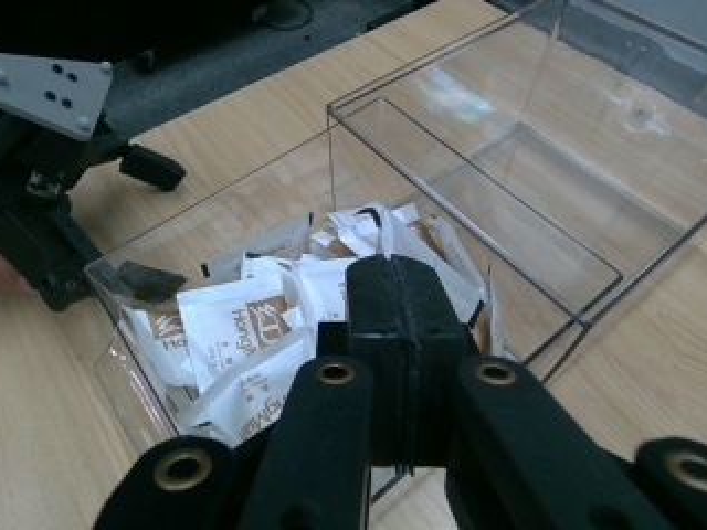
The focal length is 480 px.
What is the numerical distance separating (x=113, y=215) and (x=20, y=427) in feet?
0.49

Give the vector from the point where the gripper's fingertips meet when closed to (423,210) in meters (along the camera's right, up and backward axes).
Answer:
(0.031, 0.036, -0.150)

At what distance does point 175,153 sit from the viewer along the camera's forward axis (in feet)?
1.24

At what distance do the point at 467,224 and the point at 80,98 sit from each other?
0.19 m

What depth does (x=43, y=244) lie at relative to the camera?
0.770 ft

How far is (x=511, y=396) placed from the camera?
0.219 ft

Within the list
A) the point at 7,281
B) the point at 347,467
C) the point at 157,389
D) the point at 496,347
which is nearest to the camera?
the point at 347,467

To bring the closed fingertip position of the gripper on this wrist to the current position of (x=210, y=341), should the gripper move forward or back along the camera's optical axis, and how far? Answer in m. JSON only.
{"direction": "forward", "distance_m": 0.100}

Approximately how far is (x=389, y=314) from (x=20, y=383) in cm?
27.9

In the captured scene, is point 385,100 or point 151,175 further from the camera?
point 151,175

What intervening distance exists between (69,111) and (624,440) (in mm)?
319

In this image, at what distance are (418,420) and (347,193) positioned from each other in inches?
8.25

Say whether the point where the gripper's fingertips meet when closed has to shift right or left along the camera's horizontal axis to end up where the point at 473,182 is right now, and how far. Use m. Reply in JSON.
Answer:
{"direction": "right", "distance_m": 0.046}

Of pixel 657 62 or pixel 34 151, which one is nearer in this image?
pixel 34 151

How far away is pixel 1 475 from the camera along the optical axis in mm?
245

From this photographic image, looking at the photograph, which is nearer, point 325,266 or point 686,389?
point 325,266

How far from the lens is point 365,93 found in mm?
239

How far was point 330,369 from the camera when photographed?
0.07 meters

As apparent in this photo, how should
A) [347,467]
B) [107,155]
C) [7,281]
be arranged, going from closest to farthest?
[347,467] → [7,281] → [107,155]

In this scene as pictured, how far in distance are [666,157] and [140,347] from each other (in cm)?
32.8

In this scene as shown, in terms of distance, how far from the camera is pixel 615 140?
331mm

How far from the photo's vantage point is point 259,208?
0.25 m

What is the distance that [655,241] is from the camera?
317 mm

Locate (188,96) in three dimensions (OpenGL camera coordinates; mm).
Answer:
(-465, 478, -1345)

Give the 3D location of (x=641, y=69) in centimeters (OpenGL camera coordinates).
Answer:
(17.3, 11.8, -28.9)

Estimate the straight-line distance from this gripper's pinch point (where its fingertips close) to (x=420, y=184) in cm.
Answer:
10.2

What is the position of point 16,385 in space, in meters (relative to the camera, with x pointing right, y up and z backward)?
(-0.195, -0.070, -0.273)
